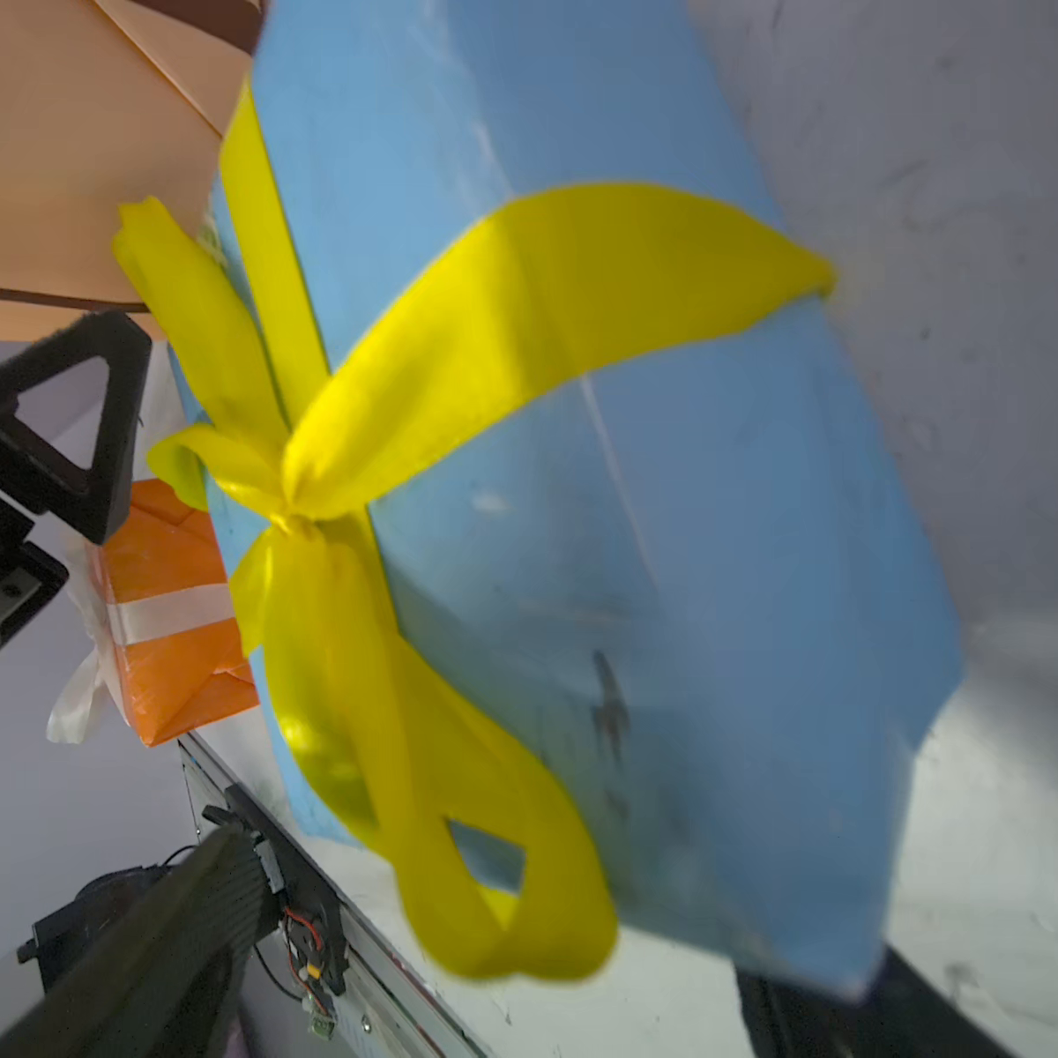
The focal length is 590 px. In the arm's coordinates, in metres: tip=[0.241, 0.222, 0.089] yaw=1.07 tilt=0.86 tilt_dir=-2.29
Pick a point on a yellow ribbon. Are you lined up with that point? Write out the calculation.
Yellow ribbon: at (599, 273)
Where the gripper would land if it went straight down: (720, 680)
Error right in the picture ≈ 0.013 m, ignoring height (the point only appears left of the landing spot because of the viewpoint)
Error up in the picture ≈ 0.081 m
Picture right, in the arm's axes = (cos(yaw), sin(yaw)) = (cos(1.07), sin(1.07)) = (0.480, 0.877)
Picture up, in the arm's axes = (-sin(yaw), cos(yaw)) = (-0.877, 0.480)
Move = error right × picture right + error up × picture up = 0.013 × (0.480, 0.877) + 0.081 × (-0.877, 0.480) = (-0.065, 0.050) m
New position = tip + move = (0.241, 0.222) + (-0.065, 0.050) = (0.176, 0.272) m
Length of the move = √((-0.065)² + 0.050²) = 0.082 m
Lined up (within 0.02 m)? 0.082 ≥ 0.02, so no
